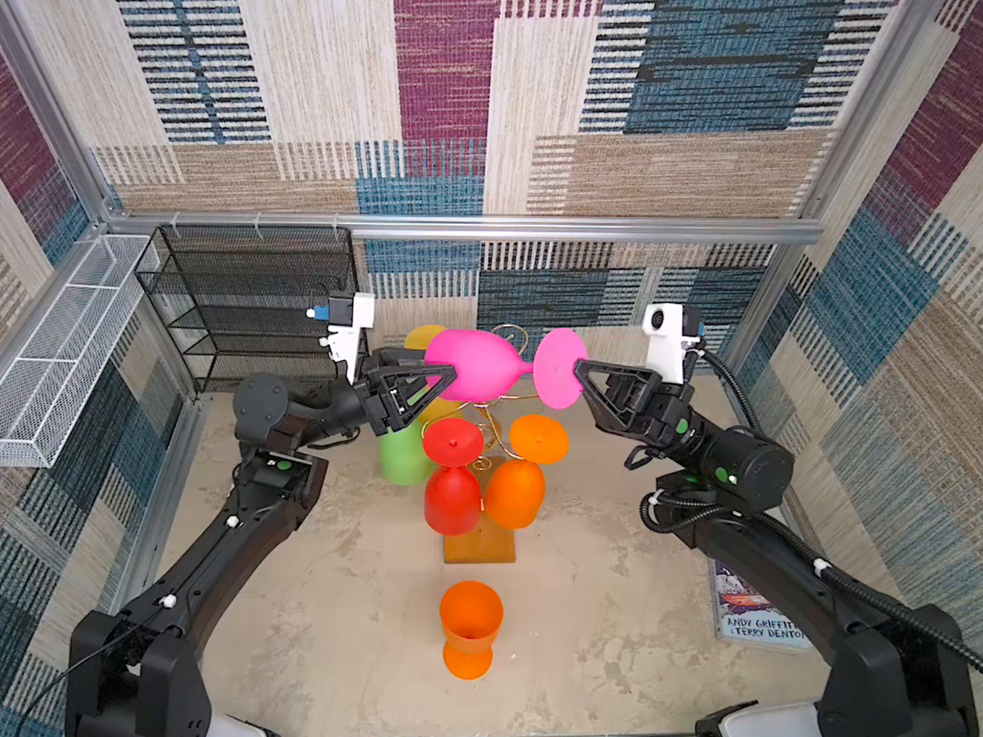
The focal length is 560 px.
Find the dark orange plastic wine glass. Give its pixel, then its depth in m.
(471, 614), 0.796 m
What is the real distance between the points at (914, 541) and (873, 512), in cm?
8.2
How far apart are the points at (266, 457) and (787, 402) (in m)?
0.974
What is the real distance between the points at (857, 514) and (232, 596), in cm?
94.4
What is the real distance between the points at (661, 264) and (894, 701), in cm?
83.9
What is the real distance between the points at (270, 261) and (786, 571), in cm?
93.4
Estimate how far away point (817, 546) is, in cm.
100.2
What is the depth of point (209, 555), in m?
0.503
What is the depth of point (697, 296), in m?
1.129
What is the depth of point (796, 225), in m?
0.981
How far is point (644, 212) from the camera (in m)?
0.981
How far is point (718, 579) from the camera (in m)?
0.918
